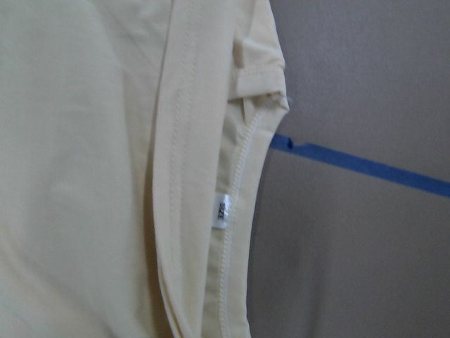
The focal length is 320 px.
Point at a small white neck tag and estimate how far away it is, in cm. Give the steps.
Location: (222, 200)
Opposite edges: (219, 228), (223, 193)
Size in pixels = sqrt((223 - 219)**2 + (228 - 193)**2) = 35 px
Physical size ~ 2.1 cm
Depth = focal length * physical size / size in pixels = 320 * 2.1 / 35 = 19.2 cm
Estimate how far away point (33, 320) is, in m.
0.166
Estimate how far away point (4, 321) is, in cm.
16.3
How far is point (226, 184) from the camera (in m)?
0.193
